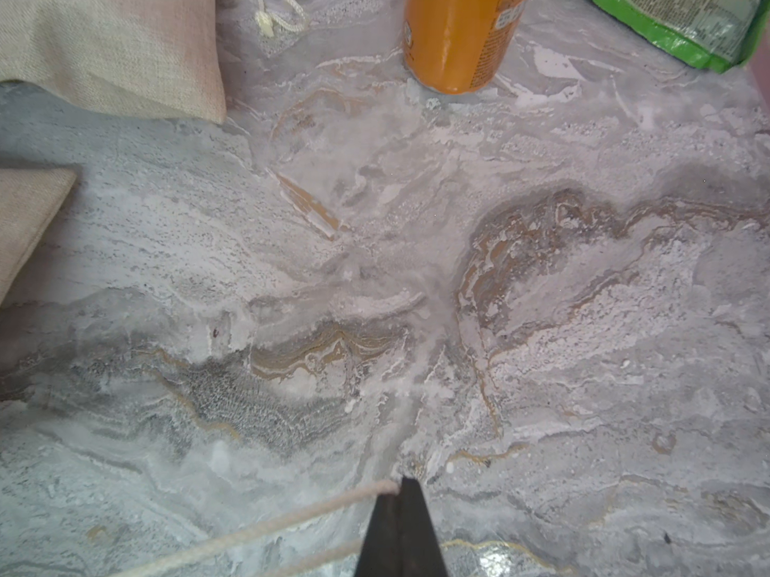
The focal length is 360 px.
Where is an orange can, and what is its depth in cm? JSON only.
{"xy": [460, 18], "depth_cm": 17.7}
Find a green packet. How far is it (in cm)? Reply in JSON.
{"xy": [701, 21], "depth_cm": 23.8}
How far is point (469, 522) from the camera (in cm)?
19.3
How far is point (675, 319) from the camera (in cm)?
22.0
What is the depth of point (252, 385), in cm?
19.8
